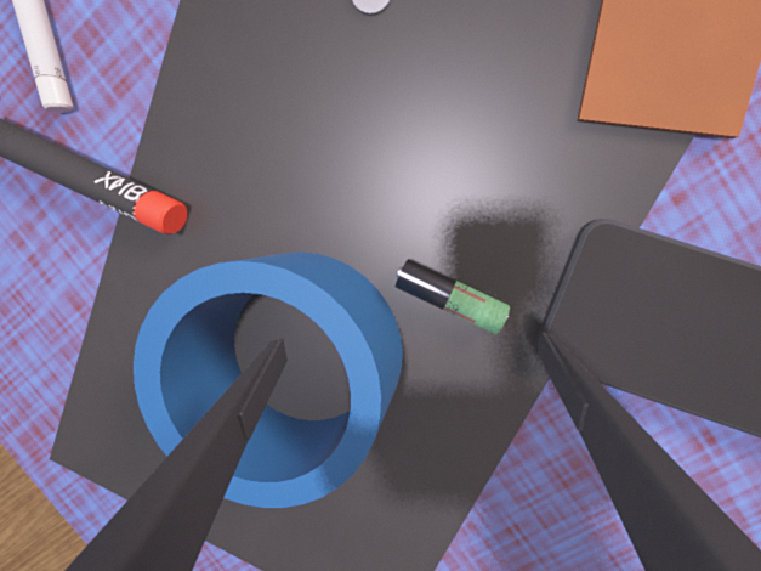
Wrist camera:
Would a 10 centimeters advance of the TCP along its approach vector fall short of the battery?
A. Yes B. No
B
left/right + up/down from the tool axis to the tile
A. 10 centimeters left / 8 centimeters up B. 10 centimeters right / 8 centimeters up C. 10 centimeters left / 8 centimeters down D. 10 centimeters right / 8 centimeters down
B
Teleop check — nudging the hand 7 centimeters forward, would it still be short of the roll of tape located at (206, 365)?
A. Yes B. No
B
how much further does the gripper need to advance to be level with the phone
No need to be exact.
3 centimeters
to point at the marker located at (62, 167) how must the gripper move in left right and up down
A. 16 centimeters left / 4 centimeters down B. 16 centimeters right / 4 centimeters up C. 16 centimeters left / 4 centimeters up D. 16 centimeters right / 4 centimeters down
C
